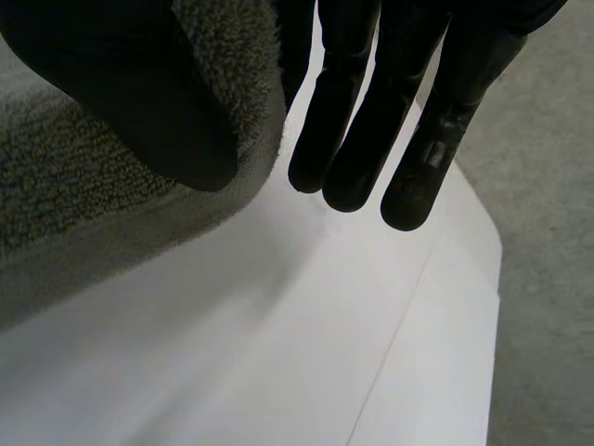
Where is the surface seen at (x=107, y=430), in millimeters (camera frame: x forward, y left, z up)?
(129, 66, -75)

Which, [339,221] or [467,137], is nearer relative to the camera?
[339,221]

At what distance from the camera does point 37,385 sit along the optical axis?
12.1cm

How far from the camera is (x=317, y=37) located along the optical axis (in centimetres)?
39.5

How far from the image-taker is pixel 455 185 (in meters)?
0.52

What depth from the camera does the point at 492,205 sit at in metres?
0.58

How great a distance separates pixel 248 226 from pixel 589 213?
0.54 m

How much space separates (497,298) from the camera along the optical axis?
1.435 feet

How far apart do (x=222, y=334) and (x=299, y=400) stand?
55 millimetres

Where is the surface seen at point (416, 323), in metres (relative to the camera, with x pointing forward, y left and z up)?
(0.291, -0.098, -0.083)

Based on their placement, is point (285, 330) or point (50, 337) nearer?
point (50, 337)

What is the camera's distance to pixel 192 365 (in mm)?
159

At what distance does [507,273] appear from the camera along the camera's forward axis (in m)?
0.61

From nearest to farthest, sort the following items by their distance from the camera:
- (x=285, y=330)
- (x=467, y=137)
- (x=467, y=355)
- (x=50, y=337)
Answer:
(x=50, y=337) < (x=285, y=330) < (x=467, y=355) < (x=467, y=137)

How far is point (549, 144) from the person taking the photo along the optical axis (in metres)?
0.51

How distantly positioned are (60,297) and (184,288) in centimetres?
5.1

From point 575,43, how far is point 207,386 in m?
0.57
